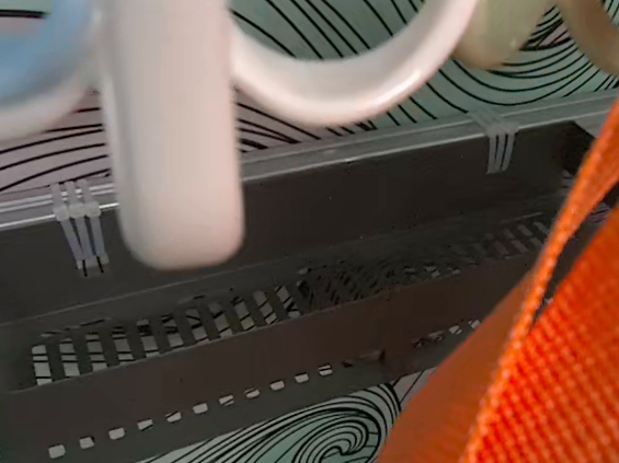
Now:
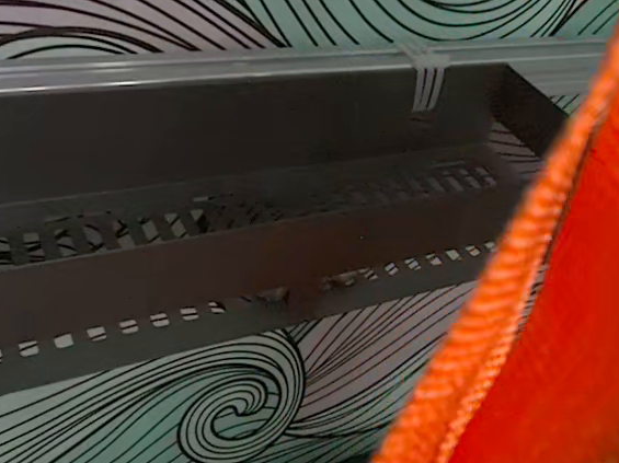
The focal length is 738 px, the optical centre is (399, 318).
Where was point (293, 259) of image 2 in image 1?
[386, 326]
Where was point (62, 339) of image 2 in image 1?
[199, 407]
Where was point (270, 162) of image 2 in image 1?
[361, 232]
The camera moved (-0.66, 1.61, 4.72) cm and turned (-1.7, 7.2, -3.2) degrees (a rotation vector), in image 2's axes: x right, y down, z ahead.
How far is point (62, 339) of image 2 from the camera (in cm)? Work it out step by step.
Match in image 1: (199, 407)
Lens distortion: small, but non-square pixels can throw off triangulation
Depth: about 30.0 cm
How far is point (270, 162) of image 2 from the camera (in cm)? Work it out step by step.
Match in image 1: (361, 232)
Lens distortion: small, but non-square pixels can throw off triangulation
Depth: about 45.0 cm
